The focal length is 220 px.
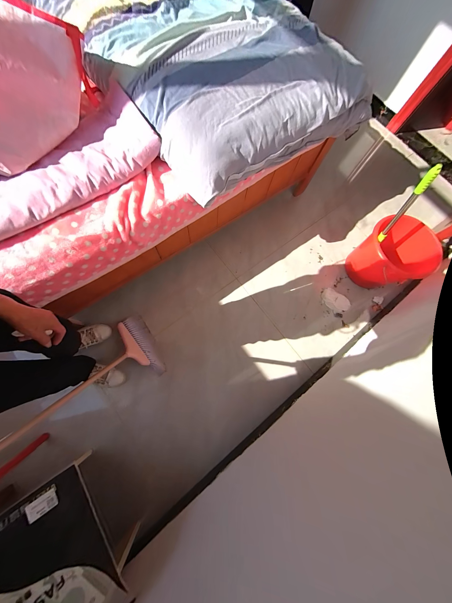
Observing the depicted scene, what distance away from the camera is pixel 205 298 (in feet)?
3.543

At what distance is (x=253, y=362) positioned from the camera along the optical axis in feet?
3.345

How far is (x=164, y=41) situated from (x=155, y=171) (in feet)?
1.206

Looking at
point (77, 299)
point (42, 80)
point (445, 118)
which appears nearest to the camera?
point (42, 80)

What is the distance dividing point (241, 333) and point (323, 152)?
2.925 ft

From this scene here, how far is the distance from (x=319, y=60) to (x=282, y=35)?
0.474ft

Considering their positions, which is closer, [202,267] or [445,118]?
[202,267]

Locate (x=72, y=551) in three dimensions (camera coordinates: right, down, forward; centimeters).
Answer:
(-38.4, 62.3, 55.0)

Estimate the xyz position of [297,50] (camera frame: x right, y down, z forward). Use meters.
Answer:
(0.220, -0.776, 0.649)

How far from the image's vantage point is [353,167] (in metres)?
1.670

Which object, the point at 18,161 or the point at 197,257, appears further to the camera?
the point at 197,257

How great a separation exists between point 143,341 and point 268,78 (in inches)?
41.43

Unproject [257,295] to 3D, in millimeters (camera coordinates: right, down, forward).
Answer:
(154, -32, 1083)

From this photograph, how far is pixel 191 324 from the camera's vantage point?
1062 mm

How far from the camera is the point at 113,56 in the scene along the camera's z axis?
59.7 centimetres

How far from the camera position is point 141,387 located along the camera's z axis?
3.524 feet

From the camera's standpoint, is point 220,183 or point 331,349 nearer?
point 220,183

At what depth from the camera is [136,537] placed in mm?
775

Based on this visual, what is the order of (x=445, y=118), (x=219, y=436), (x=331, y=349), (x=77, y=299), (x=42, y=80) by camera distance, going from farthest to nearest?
(x=445, y=118), (x=331, y=349), (x=219, y=436), (x=77, y=299), (x=42, y=80)

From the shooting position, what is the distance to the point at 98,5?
62.1 centimetres

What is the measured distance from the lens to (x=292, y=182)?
1.051 meters

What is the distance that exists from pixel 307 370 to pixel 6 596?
3.476 feet

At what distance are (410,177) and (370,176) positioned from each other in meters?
0.239
